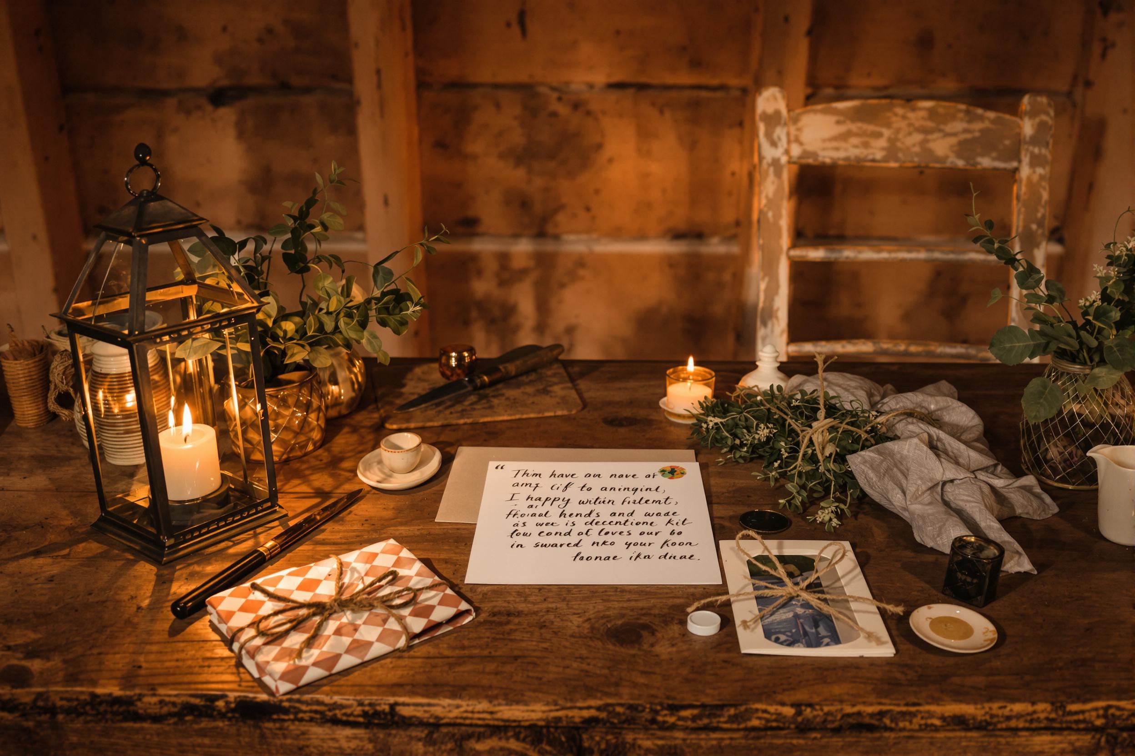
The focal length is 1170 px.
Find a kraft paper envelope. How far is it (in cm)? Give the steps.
Pixel: (480, 460)
Opposite edges: (446, 485), (691, 449)
Size in pixels = √((691 − 446)² + (485 − 449)²) = 248 px
Real size ≈ 19.7 cm
Distance = focal length × real size ÷ size in pixels = 1170 × 19.7 ÷ 248 = 92.9 cm
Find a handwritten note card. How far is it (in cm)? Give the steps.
Pixel: (595, 525)
Opposite edges: (477, 525), (710, 527)
Size in pixels = √((710 − 477)² + (527 − 525)²) = 233 px
Real size ≈ 16.9 cm
Distance = focal length × real size ÷ size in pixels = 1170 × 16.9 ÷ 233 = 84.9 cm
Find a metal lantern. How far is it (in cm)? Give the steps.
Pixel: (169, 382)
Opposite edges: (135, 147), (193, 549)
Size in pixels = √((193 − 135)² + (549 − 147)²) = 406 px
Real size ≈ 29.0 cm
Distance = focal length × real size ÷ size in pixels = 1170 × 29.0 ÷ 406 = 83.6 cm
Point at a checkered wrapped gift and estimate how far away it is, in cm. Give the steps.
Pixel: (338, 627)
Opposite edges: (227, 638), (454, 593)
Size in pixels = √((454 − 227)² + (638 − 593)²) = 231 px
Real size ≈ 14.5 cm
Distance = focal length × real size ÷ size in pixels = 1170 × 14.5 ÷ 231 = 73.4 cm
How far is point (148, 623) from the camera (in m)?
0.74
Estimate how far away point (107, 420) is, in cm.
90.6
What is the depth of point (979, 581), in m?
0.75
